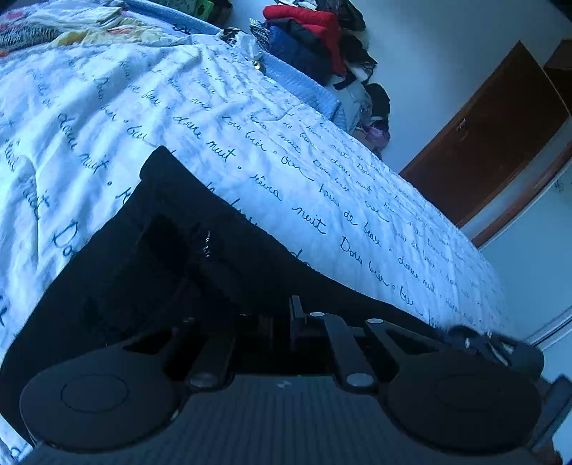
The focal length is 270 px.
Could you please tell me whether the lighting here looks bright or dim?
Fairly dim, with bluish shadows
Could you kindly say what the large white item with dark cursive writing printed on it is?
A quilted bed cover
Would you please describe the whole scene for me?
A black garment or cloth lies on a white quilted bed cover printed with dark script. Behind it is a pile of clothes, including something red, near a pale wall and a brown wooden door or panel. Black gripper parts fill the bottom of the view.
How far do you reckon the white quilted bedspread @ column 250, row 117 is from point column 399, row 212?
Looks like 12 inches.
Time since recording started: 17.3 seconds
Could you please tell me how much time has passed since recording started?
It has been 17.3 seconds since recording started.
Please give distance of the bed @ column 179, row 107 from the spot @ column 143, row 257.
Roughly 9 inches in a straight line.
